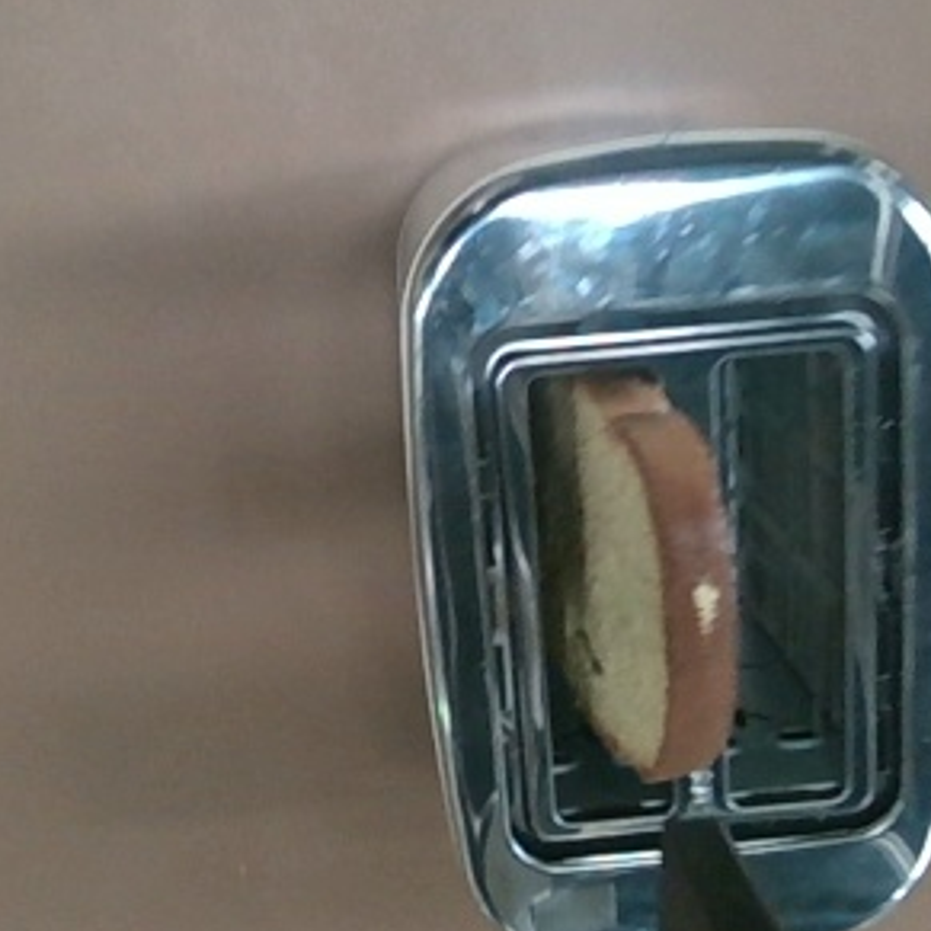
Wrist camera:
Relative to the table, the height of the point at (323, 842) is 0.0 cm.
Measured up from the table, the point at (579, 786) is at 17.5 cm.
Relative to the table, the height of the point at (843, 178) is 18.3 cm.
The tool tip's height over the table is 37.0 cm.
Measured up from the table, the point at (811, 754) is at 16.1 cm.
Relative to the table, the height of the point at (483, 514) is 18.2 cm.
